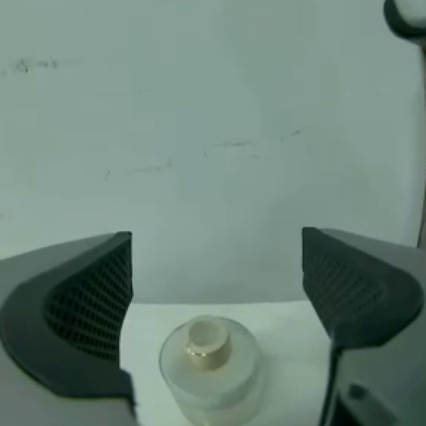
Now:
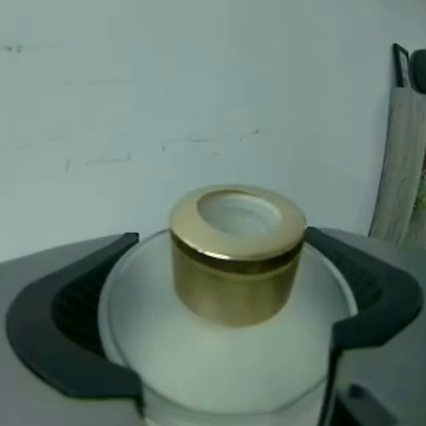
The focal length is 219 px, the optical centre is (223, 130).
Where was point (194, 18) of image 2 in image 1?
[219, 22]
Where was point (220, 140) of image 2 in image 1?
[258, 142]
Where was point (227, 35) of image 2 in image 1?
[254, 36]
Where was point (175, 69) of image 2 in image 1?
[206, 72]
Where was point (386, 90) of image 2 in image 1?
[419, 83]
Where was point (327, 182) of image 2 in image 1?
[372, 181]
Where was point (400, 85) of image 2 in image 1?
out of view
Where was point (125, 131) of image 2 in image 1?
[161, 138]
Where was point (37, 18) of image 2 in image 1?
[67, 33]
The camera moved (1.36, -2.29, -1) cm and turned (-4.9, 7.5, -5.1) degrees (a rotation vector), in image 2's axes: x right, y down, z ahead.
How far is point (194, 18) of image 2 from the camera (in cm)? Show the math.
Match in image 1: (219, 22)
Lens distortion: too large to triangulate
Depth ≈ 29.7 cm
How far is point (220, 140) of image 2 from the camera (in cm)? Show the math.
Match in image 1: (258, 142)
Lens distortion: small
With the camera's turn undone = (258, 142) rotated by (4.9, -7.5, 5.1) degrees = (229, 125)
Disparity in y = 125 - 140 = -15 px
Pixels from centre = 125 - 130 = -5 px
Depth = (focal length * move down - pixels from centre * move ahead) / disparity = (219 * (-2.29) - (-5) * (-1)) / (-15) = (-501.51 - 5) / (-15) = -506.51 / (-15) = 33.8 cm
